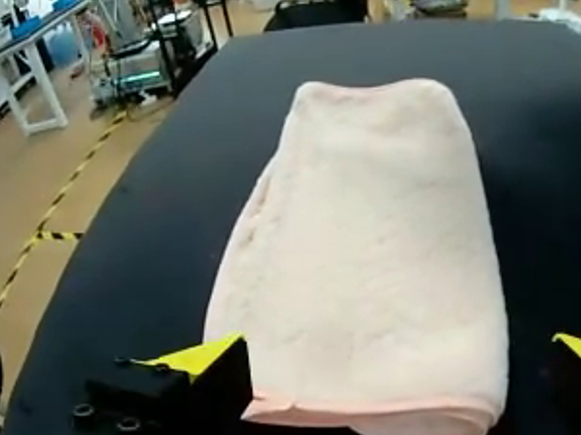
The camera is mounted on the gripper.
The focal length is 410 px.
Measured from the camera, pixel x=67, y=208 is 174.2 cm away.
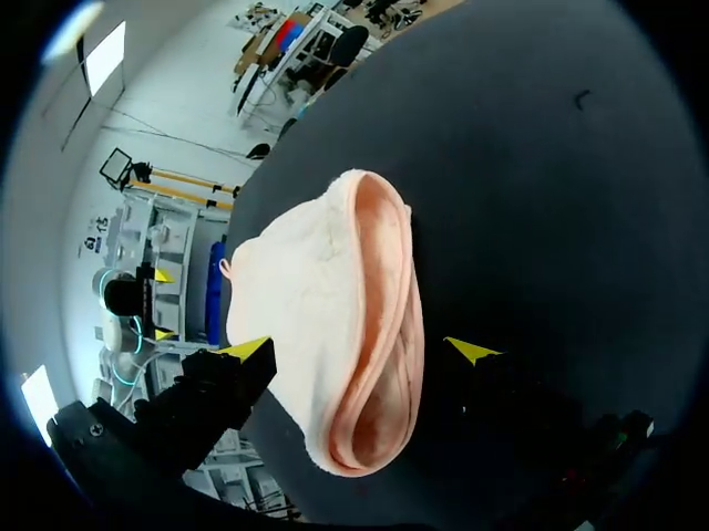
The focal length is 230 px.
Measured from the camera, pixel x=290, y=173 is 32.4 cm away.
